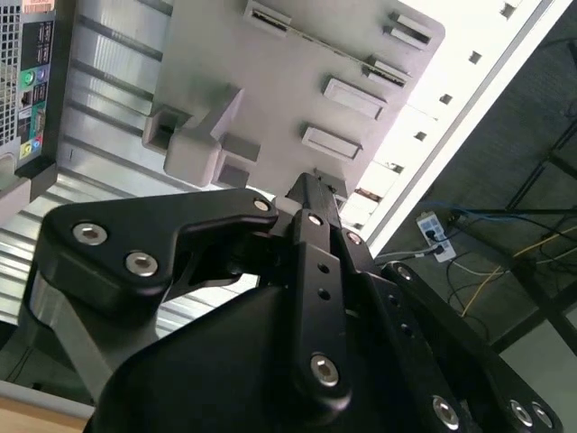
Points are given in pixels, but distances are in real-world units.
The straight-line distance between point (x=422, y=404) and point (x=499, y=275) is 164.6 centimeters.
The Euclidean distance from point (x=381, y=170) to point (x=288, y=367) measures 33.2 centimeters.
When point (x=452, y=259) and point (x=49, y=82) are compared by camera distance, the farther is point (x=452, y=259).
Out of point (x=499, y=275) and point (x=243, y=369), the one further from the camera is point (x=499, y=275).
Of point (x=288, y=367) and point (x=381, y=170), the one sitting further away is point (x=381, y=170).
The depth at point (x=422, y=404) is 6.5 centimeters.
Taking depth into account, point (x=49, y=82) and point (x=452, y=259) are 147.2 centimeters apart.
